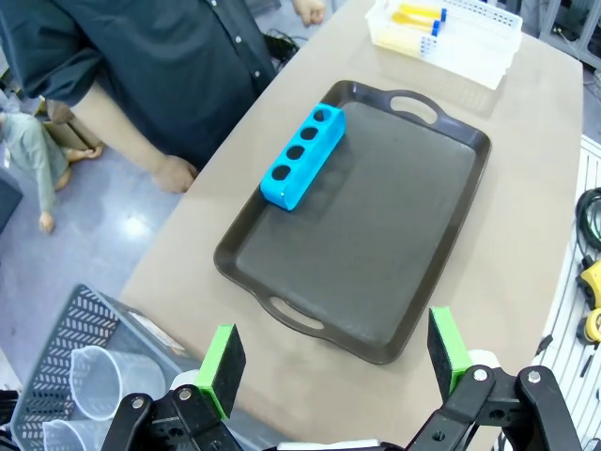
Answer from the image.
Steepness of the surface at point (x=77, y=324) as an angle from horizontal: 87 deg
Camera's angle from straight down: 24 deg
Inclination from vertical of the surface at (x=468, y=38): 86 deg
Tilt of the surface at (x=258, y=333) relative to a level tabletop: 0 deg
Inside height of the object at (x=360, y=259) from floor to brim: 2.5 cm
